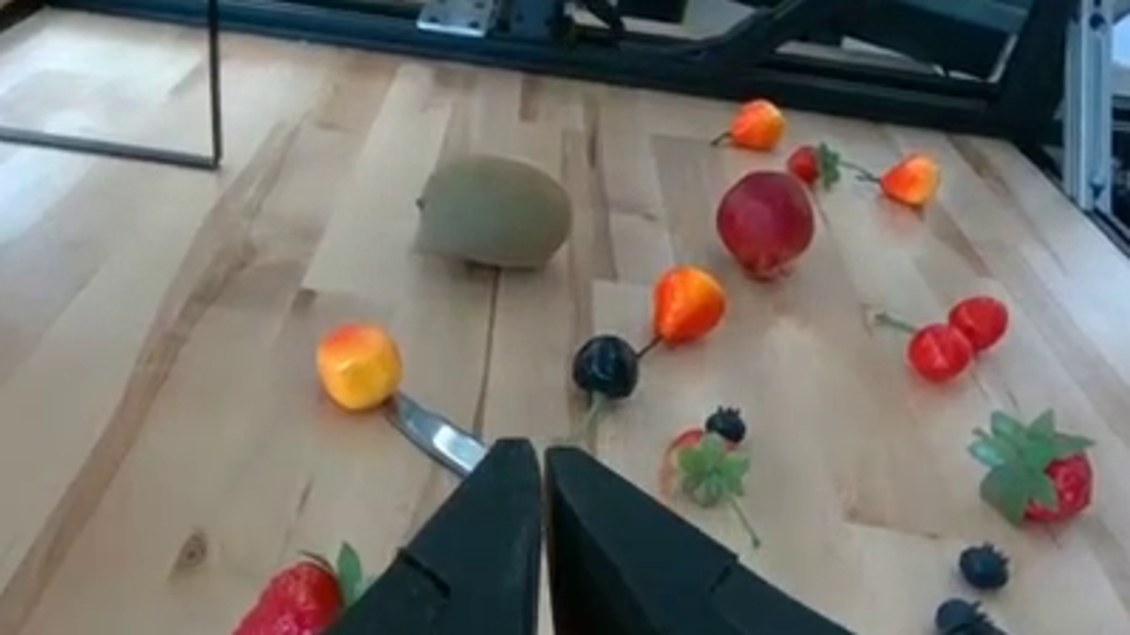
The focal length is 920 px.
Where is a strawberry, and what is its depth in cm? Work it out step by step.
Location: (1037, 480)
Edges: (1030, 423), (1030, 520)
Span in the image = 520 - 423 = 97 px
Real span ≈ 3.4 cm
Distance from the camera = focal length * real span / span in the image = 920 * 3.4 / 97 = 32.2 cm
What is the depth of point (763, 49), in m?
0.686
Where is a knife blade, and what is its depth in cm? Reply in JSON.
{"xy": [454, 449], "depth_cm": 32.8}
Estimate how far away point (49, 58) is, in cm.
60.1
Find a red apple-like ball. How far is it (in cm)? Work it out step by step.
Location: (763, 216)
Edges: (733, 253), (801, 185)
Span in the image = sqrt((801 - 733)^2 + (253 - 185)^2) = 96 px
Real span ≈ 4.6 cm
Distance from the camera = focal length * real span / span in the image = 920 * 4.6 / 96 = 44.1 cm
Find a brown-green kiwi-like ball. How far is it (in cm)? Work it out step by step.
Location: (491, 202)
Edges: (420, 212), (570, 212)
Span in the image = 570 - 420 = 150 px
Real span ≈ 7.0 cm
Distance from the camera = focal length * real span / span in the image = 920 * 7.0 / 150 = 42.9 cm
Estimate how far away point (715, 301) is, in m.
0.395
